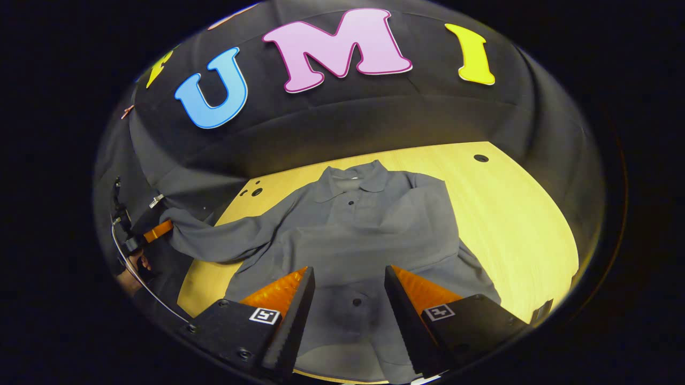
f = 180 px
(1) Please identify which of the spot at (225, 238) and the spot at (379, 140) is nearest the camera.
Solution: The spot at (225, 238).
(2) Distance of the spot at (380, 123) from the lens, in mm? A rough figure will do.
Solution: Roughly 491 millimetres.
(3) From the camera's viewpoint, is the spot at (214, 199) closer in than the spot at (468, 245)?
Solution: No.
